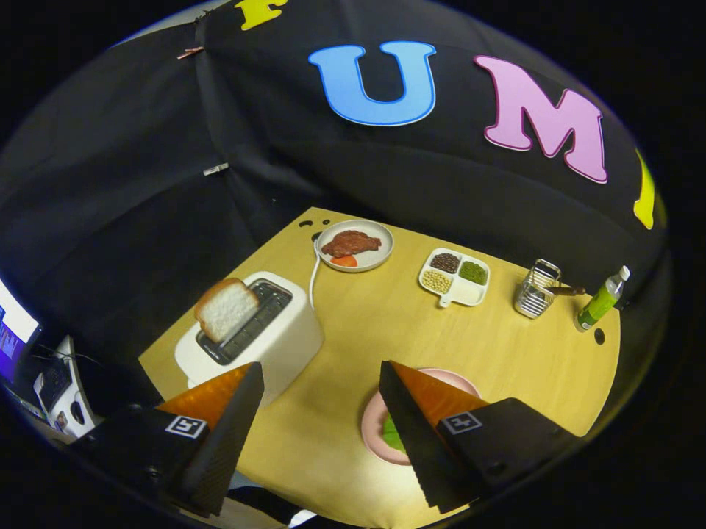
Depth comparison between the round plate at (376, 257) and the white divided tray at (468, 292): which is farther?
round plate

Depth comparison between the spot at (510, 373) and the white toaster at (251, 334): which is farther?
spot at (510, 373)

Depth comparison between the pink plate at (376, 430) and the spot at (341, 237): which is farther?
spot at (341, 237)

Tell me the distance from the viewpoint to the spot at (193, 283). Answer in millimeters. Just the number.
803

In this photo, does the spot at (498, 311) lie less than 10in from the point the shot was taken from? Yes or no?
no

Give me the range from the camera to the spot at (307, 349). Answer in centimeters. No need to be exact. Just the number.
37

